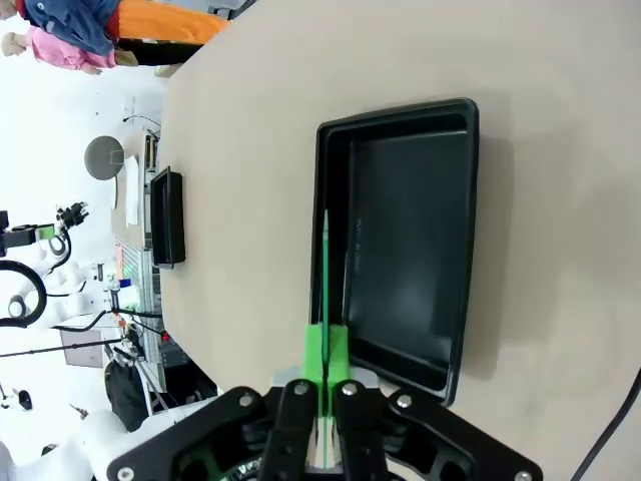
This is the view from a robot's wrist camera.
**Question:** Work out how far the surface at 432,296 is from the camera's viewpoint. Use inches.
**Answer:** 9.6 inches.

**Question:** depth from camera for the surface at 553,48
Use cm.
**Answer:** 15.8 centimeters.

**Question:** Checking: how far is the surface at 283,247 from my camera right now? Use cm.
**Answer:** 38.0 centimeters.

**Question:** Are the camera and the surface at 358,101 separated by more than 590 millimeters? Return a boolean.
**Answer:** False

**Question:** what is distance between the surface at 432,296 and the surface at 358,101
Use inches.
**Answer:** 6.7 inches.

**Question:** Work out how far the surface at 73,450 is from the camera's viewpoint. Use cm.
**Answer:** 55.9 centimeters.

